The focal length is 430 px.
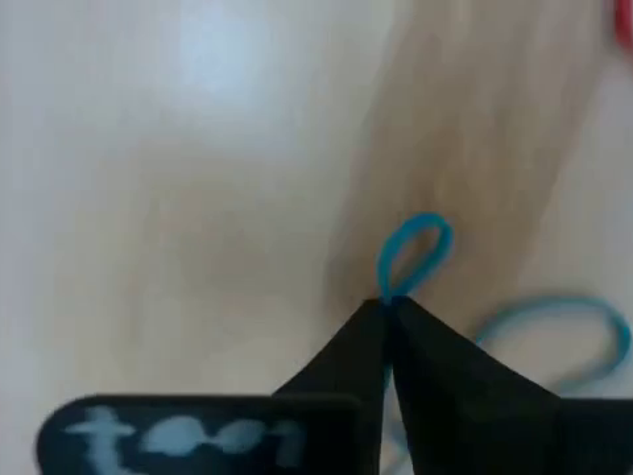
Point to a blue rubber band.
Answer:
(414, 253)

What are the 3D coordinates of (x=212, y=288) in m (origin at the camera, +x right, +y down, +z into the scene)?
(-0.026, 0.013, 0.111)

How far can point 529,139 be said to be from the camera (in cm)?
9.4

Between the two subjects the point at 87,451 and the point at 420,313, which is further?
the point at 420,313

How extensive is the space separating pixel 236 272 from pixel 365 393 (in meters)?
0.058

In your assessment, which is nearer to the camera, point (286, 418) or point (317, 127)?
point (286, 418)

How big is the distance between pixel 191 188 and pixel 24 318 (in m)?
0.060

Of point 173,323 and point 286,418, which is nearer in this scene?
point 286,418

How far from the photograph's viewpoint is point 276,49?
0.094 meters

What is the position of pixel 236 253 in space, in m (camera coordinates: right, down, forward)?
(-0.020, 0.004, 0.108)

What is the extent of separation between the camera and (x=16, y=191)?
109 mm

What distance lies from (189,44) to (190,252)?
1.89 inches

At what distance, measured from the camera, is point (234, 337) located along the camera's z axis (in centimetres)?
11.5

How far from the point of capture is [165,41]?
9.6cm

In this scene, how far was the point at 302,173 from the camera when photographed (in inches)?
3.97

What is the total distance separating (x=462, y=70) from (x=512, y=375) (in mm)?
64

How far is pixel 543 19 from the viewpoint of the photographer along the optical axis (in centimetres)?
8.7

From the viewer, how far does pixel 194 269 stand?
0.110 metres
